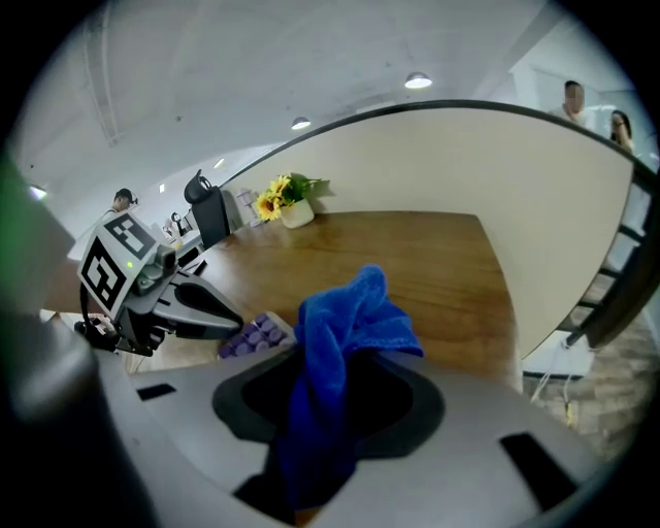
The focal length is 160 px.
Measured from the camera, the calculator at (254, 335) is 14.8 cm away.
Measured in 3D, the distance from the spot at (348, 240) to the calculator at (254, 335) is 26.6 cm.
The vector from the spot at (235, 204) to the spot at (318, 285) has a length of 92.0 cm.
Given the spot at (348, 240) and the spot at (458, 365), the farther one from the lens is the spot at (348, 240).
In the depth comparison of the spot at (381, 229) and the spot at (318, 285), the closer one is the spot at (318, 285).
